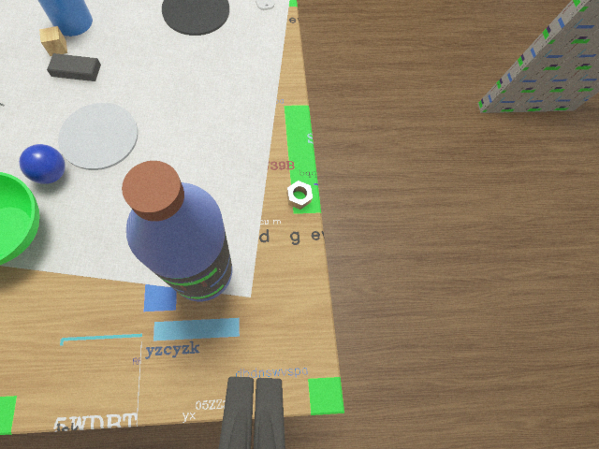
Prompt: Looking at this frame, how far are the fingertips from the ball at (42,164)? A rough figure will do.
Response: 35 cm

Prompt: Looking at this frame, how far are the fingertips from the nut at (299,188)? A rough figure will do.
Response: 29 cm

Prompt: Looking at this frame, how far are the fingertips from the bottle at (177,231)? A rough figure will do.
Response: 10 cm

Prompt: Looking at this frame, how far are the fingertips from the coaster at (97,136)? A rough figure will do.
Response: 38 cm

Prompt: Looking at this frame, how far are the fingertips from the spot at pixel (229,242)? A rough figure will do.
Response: 25 cm

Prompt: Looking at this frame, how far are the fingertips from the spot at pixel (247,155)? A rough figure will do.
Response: 32 cm

